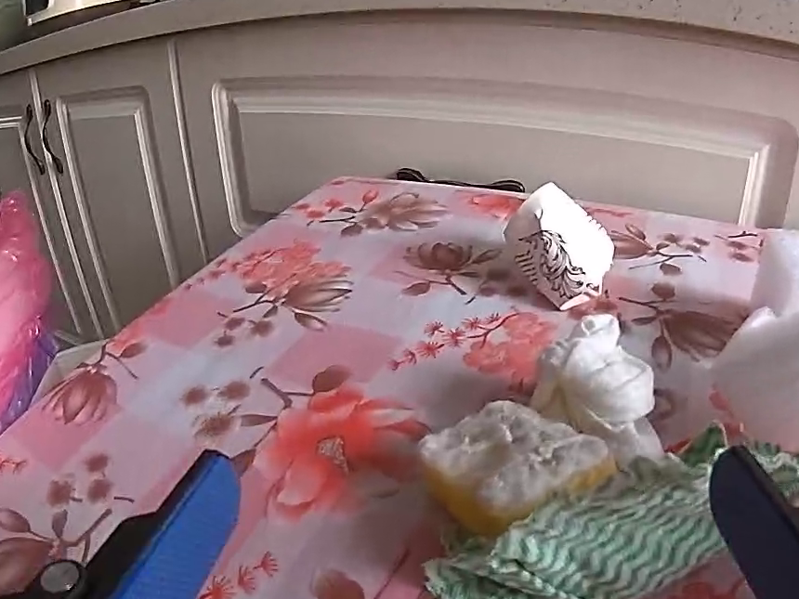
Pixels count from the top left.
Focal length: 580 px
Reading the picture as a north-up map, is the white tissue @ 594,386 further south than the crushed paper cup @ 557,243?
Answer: yes
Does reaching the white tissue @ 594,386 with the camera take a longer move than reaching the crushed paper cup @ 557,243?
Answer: no
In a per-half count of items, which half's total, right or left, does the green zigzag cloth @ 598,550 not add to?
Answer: left
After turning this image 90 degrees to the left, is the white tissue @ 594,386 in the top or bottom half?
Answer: top
